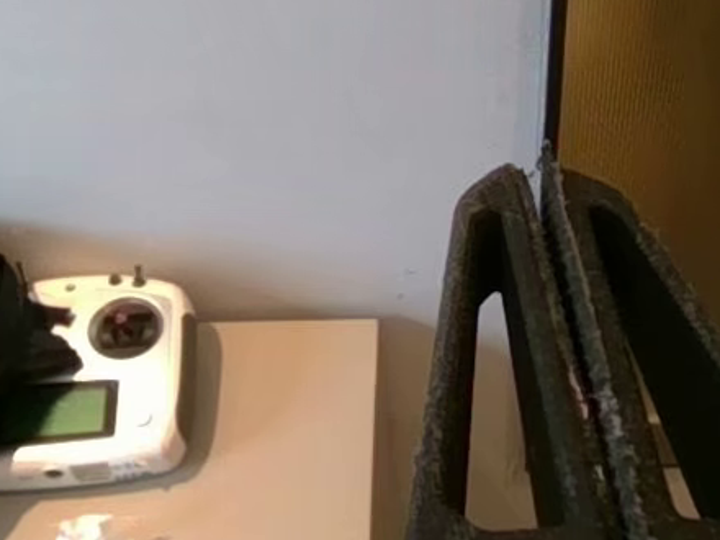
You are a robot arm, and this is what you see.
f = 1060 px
In this image, the depth of the surface at (64, 447) is roughly 29 inches.
The image puts the surface at (5, 33) at a depth of 27 inches.
The range from the camera to the surface at (315, 4) is 26 inches.
A string stretched from the surface at (315, 4) to the surface at (5, 33) would measure 8 inches.
